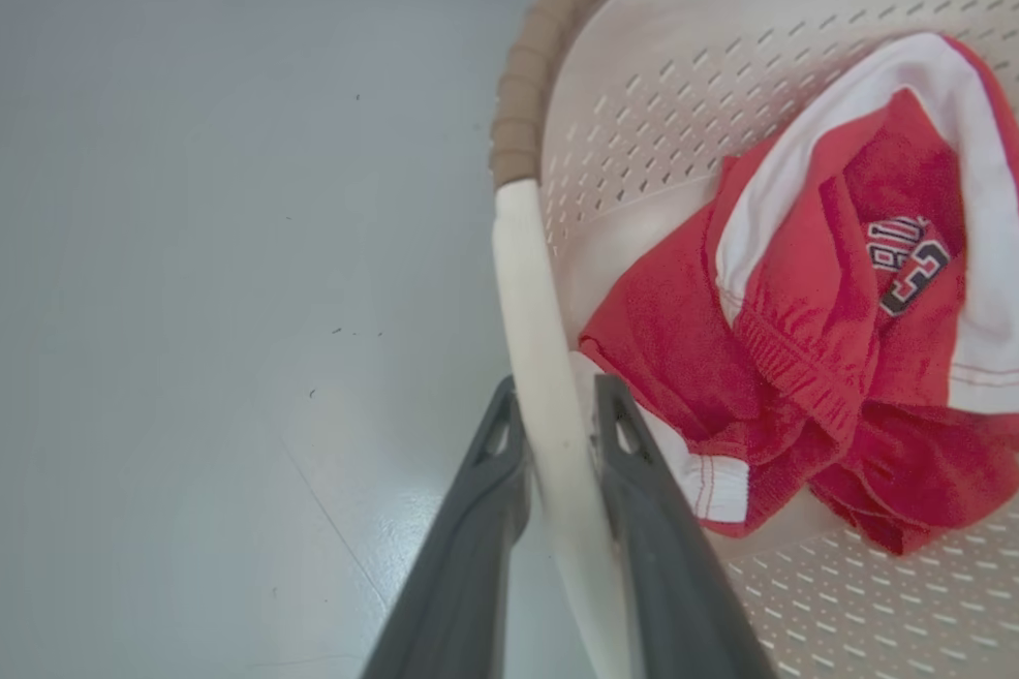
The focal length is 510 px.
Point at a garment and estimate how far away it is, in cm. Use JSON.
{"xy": [823, 329], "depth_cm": 18.0}
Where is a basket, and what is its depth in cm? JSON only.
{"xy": [948, 619], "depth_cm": 17.9}
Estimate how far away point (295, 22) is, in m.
0.262
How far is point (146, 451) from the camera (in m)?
0.236
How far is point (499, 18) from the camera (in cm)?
27.2
